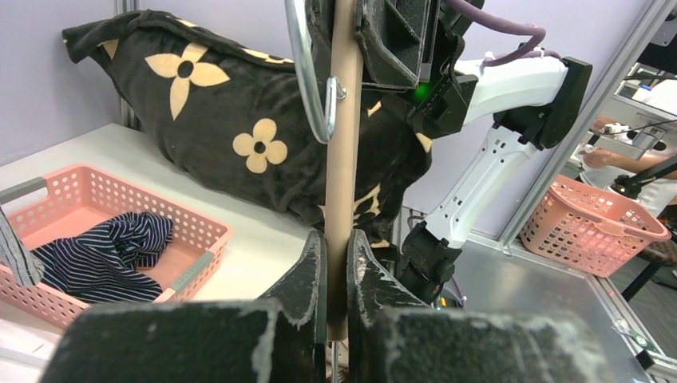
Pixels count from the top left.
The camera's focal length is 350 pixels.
0.4 metres: is the point at (x=249, y=89) farther than that from the camera? Answer in JSON.
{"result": true}

How much is the distance from the point at (x=59, y=284) to the point at (x=306, y=284) (meters)? Answer in JSON.
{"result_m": 0.519}

Please report the distance between the lens and the point at (x=416, y=203). Answer in meters. Answer in JSON.
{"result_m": 0.902}

Work out how far the point at (x=209, y=298) is from the camera's viewpoint. Answer in meters. Answer in JSON.
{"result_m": 0.517}

